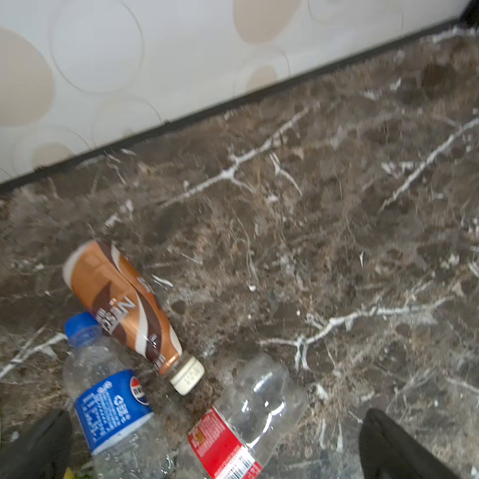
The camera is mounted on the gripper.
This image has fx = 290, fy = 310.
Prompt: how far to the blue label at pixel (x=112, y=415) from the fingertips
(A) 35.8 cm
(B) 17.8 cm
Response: B

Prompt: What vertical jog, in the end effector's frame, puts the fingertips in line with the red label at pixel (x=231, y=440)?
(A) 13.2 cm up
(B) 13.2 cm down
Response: B

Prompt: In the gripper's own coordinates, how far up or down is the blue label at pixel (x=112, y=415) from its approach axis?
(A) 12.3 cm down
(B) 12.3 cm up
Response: A

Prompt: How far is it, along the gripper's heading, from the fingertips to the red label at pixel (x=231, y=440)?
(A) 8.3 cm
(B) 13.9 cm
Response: A

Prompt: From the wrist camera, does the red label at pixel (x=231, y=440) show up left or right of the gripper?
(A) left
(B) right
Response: B

